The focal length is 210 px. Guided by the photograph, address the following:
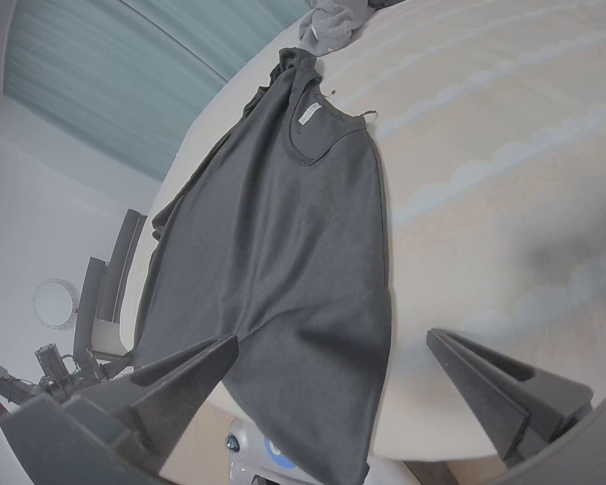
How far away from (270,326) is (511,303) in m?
0.15

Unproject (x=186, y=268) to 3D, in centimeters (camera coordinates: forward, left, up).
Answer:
(30.4, 18.1, -4.2)

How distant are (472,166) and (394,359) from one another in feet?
0.38

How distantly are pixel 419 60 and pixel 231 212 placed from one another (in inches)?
10.57

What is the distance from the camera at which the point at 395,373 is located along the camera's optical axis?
0.09 meters

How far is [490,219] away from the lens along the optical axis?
3.09 inches

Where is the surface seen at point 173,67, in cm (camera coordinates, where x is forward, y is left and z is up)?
(110.7, 100.1, 126.1)

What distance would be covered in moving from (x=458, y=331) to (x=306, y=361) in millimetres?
88

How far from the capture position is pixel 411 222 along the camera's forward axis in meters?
0.11

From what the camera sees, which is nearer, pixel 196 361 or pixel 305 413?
pixel 196 361

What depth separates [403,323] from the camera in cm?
9.5

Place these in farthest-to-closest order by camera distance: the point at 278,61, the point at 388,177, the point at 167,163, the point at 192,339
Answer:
1. the point at 167,163
2. the point at 278,61
3. the point at 192,339
4. the point at 388,177

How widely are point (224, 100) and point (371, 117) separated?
87.1cm

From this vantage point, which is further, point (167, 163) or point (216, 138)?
point (167, 163)

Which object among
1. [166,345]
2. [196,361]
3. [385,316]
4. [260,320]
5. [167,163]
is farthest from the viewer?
[167,163]

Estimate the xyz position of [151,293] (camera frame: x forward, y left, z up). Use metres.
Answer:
(0.405, 0.338, -0.115)

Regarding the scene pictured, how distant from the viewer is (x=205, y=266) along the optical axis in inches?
10.29

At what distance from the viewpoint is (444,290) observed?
0.283 feet

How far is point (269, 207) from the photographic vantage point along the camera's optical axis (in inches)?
7.86

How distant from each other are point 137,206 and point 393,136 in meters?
2.77

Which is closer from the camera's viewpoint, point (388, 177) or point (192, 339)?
point (388, 177)

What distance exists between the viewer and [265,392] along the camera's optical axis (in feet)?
0.44

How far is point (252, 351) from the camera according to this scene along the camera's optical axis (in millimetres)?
151
